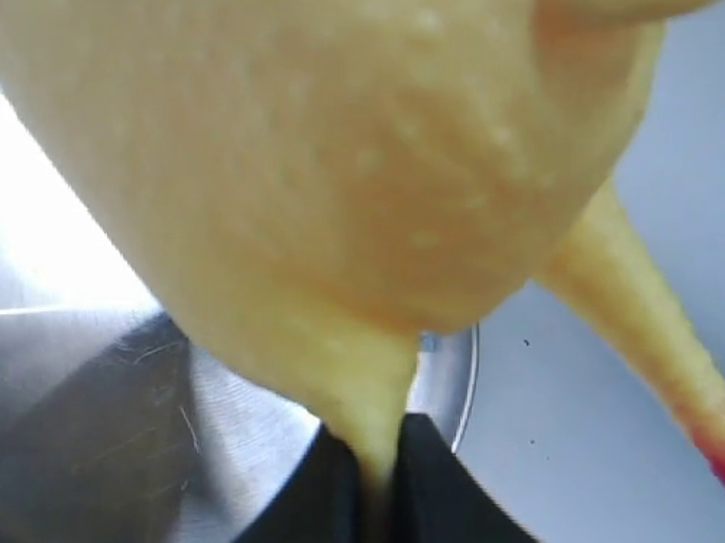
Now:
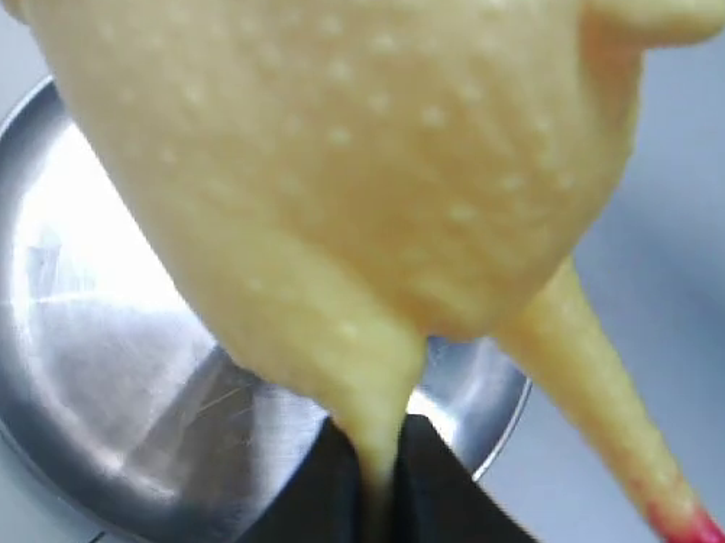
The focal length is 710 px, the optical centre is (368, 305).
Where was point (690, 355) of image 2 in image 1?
[627, 388]
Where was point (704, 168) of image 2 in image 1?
[640, 194]
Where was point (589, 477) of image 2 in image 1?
[525, 520]
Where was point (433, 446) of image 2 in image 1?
on the gripper
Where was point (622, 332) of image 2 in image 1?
[560, 364]
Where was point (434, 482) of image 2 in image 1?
on the gripper
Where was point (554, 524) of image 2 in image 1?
out of view
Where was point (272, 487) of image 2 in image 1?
out of view
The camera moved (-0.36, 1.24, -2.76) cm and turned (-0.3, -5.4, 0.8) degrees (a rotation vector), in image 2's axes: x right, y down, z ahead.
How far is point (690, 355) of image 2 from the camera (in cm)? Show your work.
Same point in image 1: (627, 388)
Lens distortion: small
With the camera's turn undone = (627, 388) rotated by (0.3, 5.4, -0.8) degrees = (707, 383)
Disparity in y = 383 − 355 = 28 px
Pixels from centre = 383 − 305 = 78 px
Depth = (focal length × move down − pixels from centre × move ahead) / disparity = (710 × 1.24 − 78 × (-2.76)) / 28 = (880.4 − (-215.28)) / 28 = 1095.68 / 28 = 39.1 cm
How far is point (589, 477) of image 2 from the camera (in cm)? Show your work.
Same point in image 1: (525, 520)
Lens distortion: small
With the camera's turn undone = (525, 520) rotated by (0.3, 5.4, -0.8) degrees = (600, 519)
Disparity in y = 519 − 477 = 42 px
Pixels from centre = 519 − 305 = 214 px
Depth = (focal length × move down − pixels from centre × move ahead) / disparity = (710 × 1.24 − 214 × (-2.76)) / 42 = (880.4 − (-590.64)) / 42 = 1471.04 / 42 = 35.0 cm
